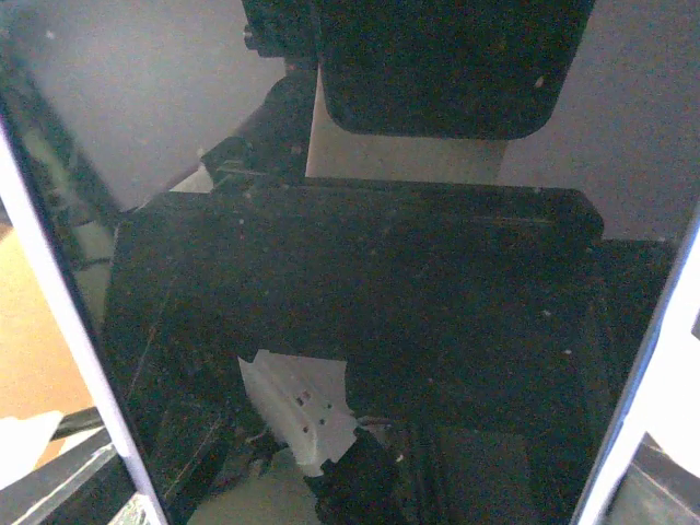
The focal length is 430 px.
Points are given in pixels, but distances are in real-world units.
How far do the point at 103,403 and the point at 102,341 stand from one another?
0.011m

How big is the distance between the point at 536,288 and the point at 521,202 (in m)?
0.011

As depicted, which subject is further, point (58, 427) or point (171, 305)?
point (58, 427)

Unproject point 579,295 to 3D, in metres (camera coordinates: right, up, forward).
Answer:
(0.029, -0.004, 0.053)

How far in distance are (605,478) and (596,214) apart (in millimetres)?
42

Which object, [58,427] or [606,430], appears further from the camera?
[58,427]

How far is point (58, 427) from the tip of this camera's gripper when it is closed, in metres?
0.939

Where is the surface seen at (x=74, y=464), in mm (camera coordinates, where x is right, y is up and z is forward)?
(-39, -29, 61)

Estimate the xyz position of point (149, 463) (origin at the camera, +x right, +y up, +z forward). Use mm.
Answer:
(-36, -36, 77)

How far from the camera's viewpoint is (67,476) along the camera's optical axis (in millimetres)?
59

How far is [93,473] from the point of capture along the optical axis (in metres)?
0.061

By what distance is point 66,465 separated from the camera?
6.1 cm

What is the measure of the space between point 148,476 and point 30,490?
0.082ft

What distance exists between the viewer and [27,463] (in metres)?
0.753

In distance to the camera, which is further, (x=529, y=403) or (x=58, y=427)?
(x=58, y=427)

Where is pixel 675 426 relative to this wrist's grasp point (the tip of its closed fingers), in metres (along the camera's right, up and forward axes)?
(0.250, -0.091, 0.229)

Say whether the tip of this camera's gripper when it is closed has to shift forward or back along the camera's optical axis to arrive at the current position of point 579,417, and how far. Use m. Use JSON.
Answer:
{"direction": "back", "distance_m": 0.035}

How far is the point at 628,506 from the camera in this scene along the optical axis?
61 mm

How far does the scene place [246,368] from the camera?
0.066 meters

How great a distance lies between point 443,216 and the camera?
0.053 metres

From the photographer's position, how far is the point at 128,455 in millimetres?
68

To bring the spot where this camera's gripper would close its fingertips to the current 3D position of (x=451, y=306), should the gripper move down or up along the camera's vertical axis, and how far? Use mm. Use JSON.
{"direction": "up", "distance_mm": 27}

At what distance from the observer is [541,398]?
0.062 meters

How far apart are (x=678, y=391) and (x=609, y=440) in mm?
367
